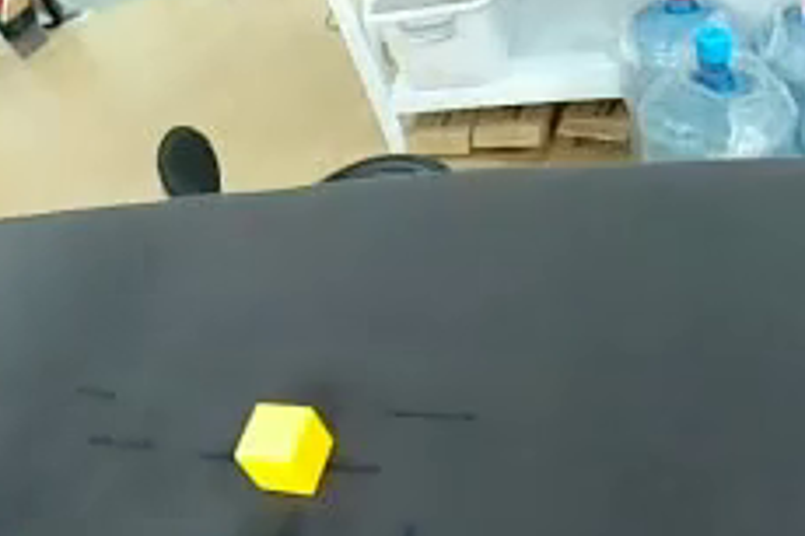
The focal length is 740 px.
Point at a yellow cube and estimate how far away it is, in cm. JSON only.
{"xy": [285, 446], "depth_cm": 32.7}
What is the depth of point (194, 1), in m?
3.392
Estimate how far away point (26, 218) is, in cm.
66.8
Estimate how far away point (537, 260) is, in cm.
38.4
